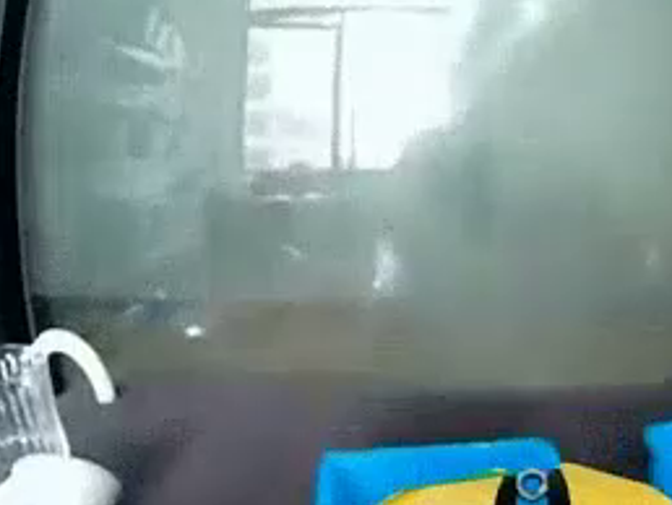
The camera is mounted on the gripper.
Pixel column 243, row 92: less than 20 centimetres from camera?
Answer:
no
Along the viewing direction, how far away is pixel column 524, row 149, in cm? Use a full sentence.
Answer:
Pixel column 524, row 149 has a depth from the camera of 43.6 centimetres.
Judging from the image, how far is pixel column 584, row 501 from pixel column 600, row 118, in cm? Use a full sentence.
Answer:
The Euclidean distance from pixel column 584, row 501 to pixel column 600, row 118 measures 41.5 centimetres.
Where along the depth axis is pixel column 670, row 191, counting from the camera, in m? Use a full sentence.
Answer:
In camera coordinates, pixel column 670, row 191 has a depth of 0.423 metres.
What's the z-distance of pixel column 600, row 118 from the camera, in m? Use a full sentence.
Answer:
Looking through the camera, pixel column 600, row 118 is about 0.422 metres away.
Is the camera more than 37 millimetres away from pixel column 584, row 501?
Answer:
yes
